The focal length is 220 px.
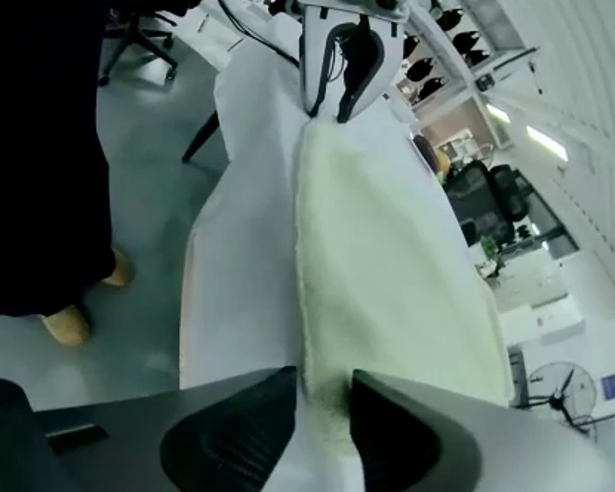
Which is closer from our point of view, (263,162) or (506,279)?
(263,162)

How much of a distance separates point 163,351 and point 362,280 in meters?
0.715

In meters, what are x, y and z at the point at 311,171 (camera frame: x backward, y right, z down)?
(-0.164, 0.003, -0.056)

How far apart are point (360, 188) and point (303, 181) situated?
0.251ft

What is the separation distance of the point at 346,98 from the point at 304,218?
0.144m

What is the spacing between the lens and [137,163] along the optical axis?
0.759m

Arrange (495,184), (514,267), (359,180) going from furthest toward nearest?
(514,267), (495,184), (359,180)

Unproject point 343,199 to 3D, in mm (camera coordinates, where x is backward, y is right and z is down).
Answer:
(-177, 28, -38)

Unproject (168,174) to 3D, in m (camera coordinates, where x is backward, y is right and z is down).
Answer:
(-0.838, -0.577, -0.303)

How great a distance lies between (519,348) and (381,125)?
3.359m

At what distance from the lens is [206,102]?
115.4 cm

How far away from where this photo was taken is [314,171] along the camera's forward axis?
0.166 metres

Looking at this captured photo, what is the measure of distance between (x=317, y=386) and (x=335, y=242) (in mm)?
89

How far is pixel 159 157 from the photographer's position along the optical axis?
83.8 centimetres

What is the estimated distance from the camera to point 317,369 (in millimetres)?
102

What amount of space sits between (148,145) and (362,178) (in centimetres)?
101.7

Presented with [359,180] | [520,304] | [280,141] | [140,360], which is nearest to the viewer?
[280,141]

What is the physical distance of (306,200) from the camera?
14.5 cm

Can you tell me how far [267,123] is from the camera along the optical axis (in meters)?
0.185

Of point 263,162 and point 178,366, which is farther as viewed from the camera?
point 178,366

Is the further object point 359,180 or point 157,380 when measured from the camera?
point 157,380

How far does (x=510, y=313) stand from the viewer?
223.2 centimetres

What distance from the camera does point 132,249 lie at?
25.41 inches
